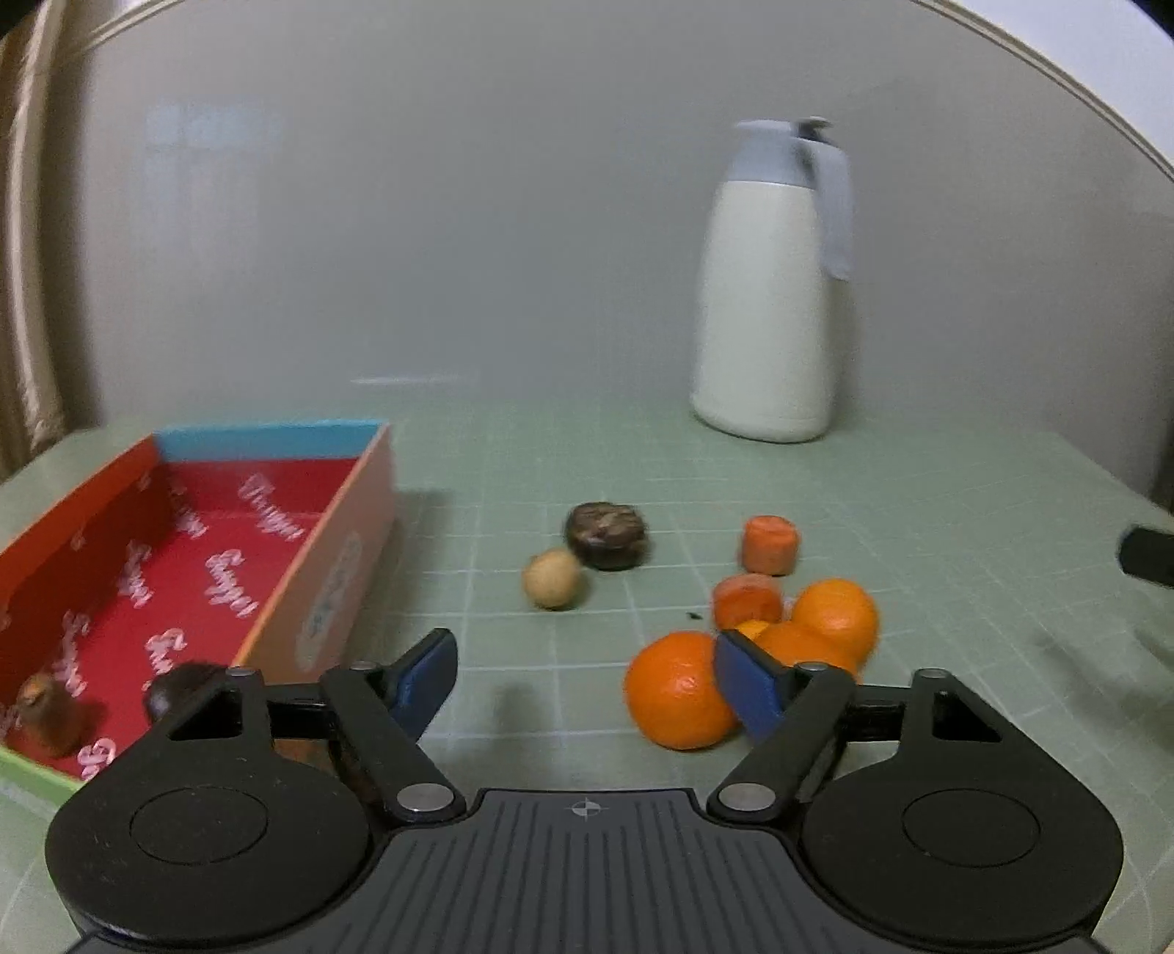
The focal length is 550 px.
With pixel x increasing to the right, is the image centre's x minus the box at (218, 544)'s x-coordinate negative or positive?
positive
If this photo were placed immediately to the left of another photo, would the box at (218, 544) be closer to the join than to this photo's outer edge?
no
